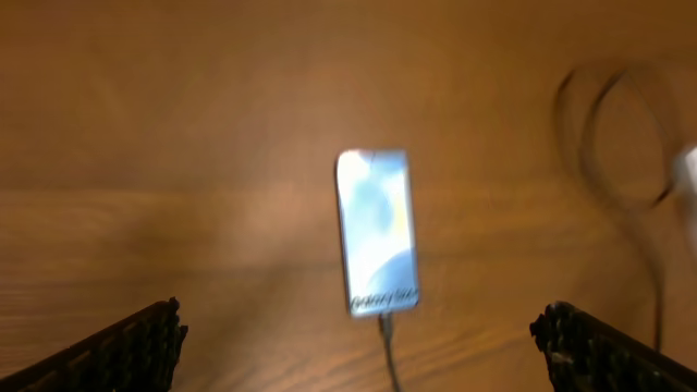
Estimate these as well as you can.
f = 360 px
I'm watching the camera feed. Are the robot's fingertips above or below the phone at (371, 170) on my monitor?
below
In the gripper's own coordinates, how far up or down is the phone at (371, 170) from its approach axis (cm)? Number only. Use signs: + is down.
6.7
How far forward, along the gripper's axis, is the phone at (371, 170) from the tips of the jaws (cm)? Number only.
27.6
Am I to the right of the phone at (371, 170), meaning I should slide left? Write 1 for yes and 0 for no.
0
